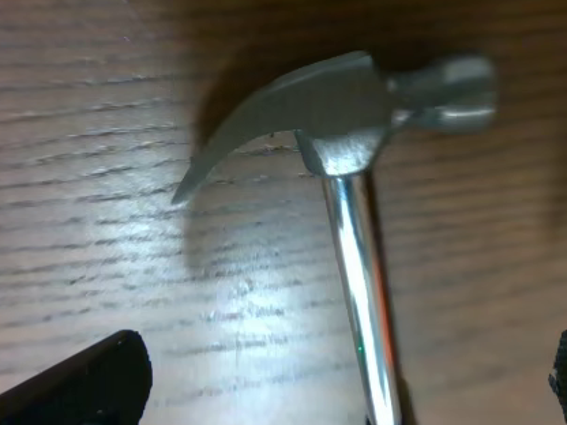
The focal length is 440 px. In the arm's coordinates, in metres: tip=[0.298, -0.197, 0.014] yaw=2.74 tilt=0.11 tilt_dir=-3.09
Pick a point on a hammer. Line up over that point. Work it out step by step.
Hammer: at (353, 233)
Going straight down, the gripper lands at: (334, 297)
Gap right in the picture ≈ 0.004 m
Gap up in the picture ≈ 0.021 m
Picture right, in the arm's axes = (cos(yaw), sin(yaw)) = (cos(2.74), sin(2.74)) = (-0.920, 0.391)
Picture up, in the arm's axes = (-sin(yaw), cos(yaw)) = (-0.391, -0.920)
Move = gap right × picture right + gap up × picture up = 0.004 × (-0.920, 0.391) + 0.021 × (-0.391, -0.920) = (-0.012, -0.018) m
Goal = tip + move = (0.298, -0.197) + (-0.012, -0.018) = (0.286, -0.215) m
Length of the move = √((-0.012)² + (-0.018)²) = 0.022 m
Lined up to begin with (within 0.02 m)? 0.022 ≥ 0.02, so no
